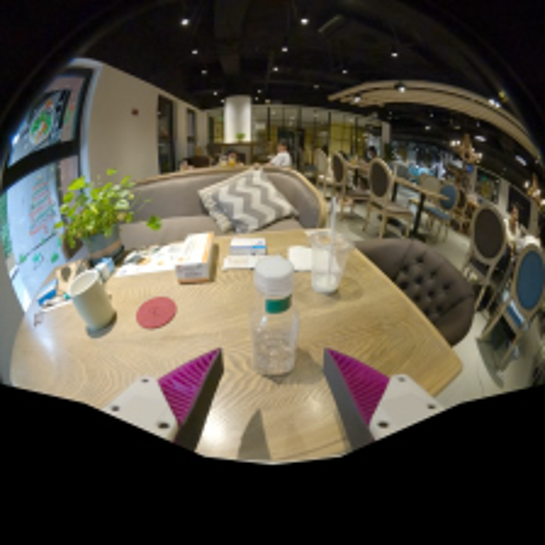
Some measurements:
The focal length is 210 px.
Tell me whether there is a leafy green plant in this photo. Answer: Yes, there is.
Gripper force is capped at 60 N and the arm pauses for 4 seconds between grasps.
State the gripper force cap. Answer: The gripper force is capped at 60 N.
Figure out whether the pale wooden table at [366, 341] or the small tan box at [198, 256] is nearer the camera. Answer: The pale wooden table.
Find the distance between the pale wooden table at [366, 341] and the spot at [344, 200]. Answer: About 292 centimeters.
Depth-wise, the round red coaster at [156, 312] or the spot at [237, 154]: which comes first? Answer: The round red coaster at [156, 312].
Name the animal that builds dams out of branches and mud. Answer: Beavers build dams out of branches and mud.
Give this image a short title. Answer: Gripper at a Café Table
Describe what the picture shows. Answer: A two-jawed gripper reaches toward a clear bottle with a white cap on a wooden table, with a sofa and many chairs behind it in what looks like a café.
